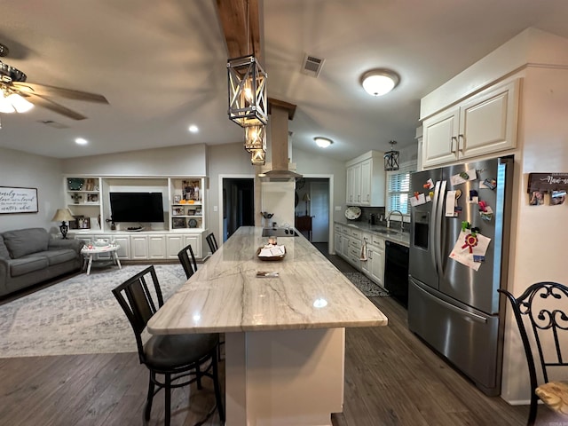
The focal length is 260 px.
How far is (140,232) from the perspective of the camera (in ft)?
18.1

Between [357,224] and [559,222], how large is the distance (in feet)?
12.6

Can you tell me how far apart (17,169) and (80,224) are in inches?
61.7

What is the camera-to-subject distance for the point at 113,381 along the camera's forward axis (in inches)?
78.8

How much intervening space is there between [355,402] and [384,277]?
2.30m

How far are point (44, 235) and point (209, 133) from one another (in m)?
3.47

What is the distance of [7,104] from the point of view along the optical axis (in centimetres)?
187

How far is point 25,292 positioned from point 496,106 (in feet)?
19.8

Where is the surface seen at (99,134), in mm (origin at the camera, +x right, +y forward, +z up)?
(-3048, 4227, 1300)

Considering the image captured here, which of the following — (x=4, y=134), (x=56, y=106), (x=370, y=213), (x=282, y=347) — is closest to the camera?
(x=282, y=347)

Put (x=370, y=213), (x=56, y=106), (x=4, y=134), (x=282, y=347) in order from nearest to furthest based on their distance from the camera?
(x=282, y=347) → (x=56, y=106) → (x=4, y=134) → (x=370, y=213)

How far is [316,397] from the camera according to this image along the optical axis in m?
1.50

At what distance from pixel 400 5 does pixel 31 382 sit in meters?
3.80

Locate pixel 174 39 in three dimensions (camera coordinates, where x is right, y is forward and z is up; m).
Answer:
(-0.91, 2.12, 1.44)

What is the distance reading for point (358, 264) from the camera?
4906 millimetres

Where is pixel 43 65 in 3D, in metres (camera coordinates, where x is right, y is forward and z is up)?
(-2.16, 2.29, 1.32)

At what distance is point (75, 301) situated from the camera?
353 centimetres

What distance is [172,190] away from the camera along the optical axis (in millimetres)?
5812

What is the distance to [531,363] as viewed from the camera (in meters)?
1.34

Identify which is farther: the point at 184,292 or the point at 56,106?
the point at 56,106

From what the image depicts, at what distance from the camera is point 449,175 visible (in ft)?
6.84

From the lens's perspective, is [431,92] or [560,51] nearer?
[560,51]

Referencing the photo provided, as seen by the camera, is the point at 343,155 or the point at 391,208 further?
the point at 343,155
